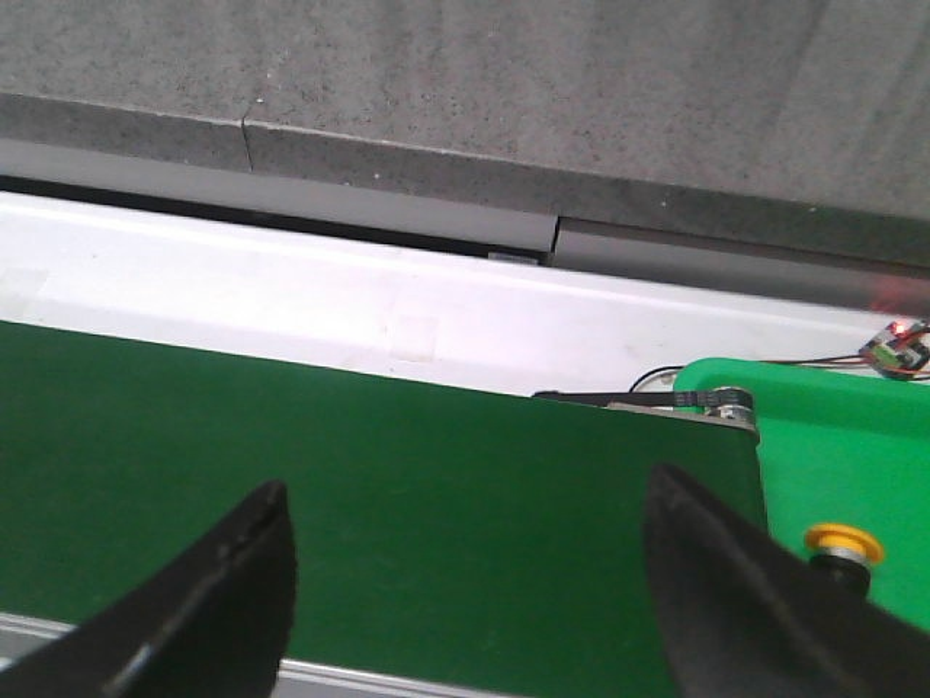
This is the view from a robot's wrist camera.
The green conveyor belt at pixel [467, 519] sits 222 mm from the gripper's fingertips.
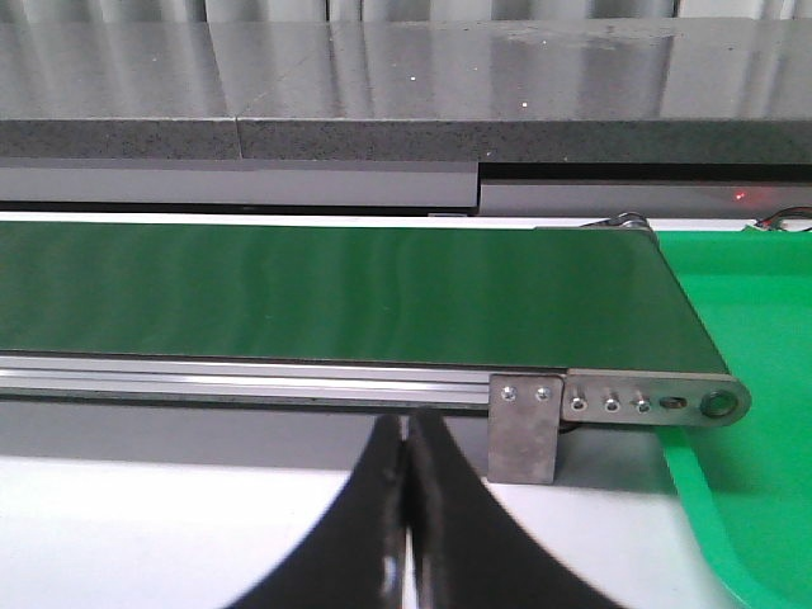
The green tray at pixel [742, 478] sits 269 mm from the gripper's fingertips.
